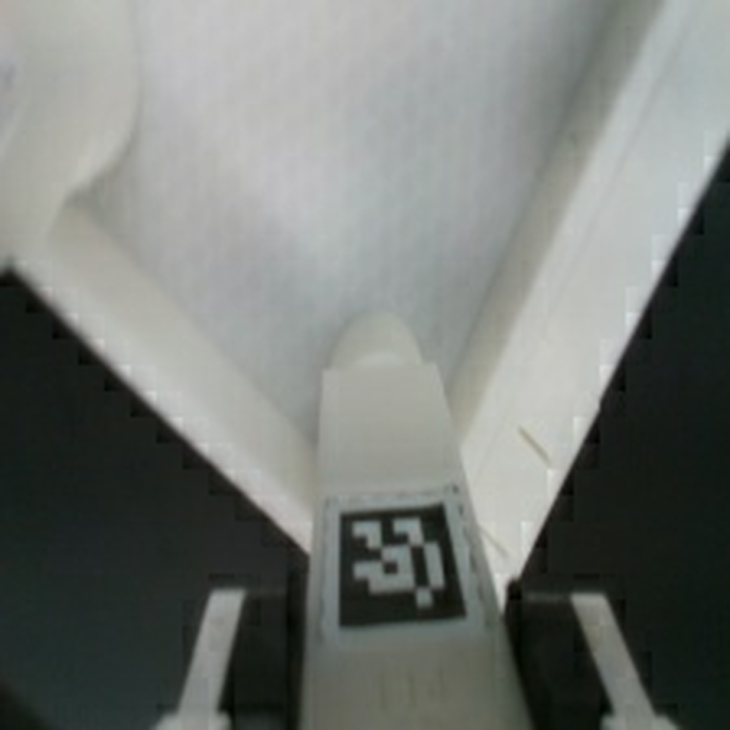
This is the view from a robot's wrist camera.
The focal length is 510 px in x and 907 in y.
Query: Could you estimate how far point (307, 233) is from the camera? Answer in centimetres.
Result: 15.9 centimetres
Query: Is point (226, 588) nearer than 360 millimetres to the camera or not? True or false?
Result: true
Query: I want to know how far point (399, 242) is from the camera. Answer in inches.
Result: 6.3 inches
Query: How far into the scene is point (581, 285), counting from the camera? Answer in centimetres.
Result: 13.7 centimetres
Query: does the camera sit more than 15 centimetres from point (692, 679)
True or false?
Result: true
